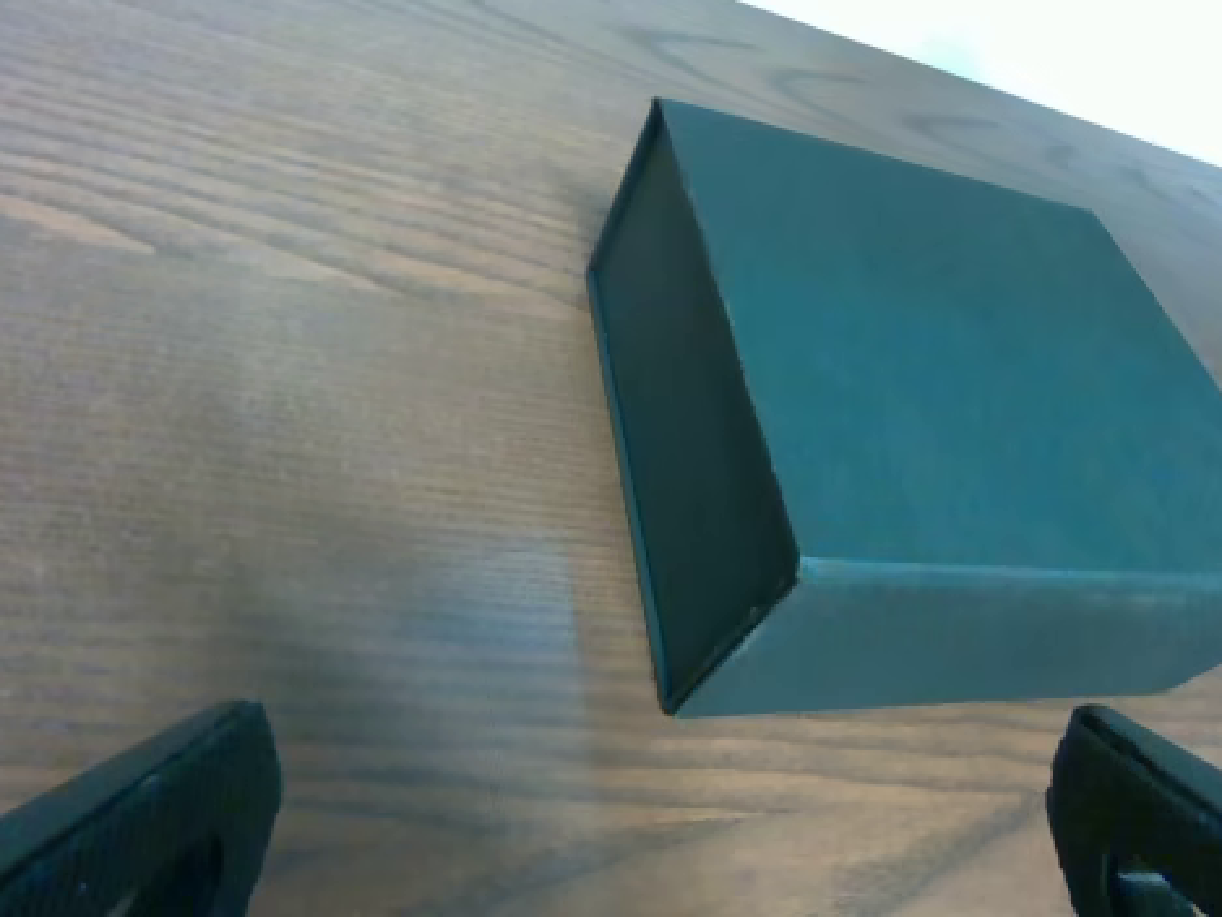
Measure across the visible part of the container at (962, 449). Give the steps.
True size ≈ 21.3 cm
Opposite edges: (612, 412), (1213, 380)
Size in pixels = sqrt((1213 - 612)^2 + (412 - 380)^2) = 602 px
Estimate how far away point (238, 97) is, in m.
0.330
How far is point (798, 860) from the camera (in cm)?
22.7
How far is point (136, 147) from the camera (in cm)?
29.5
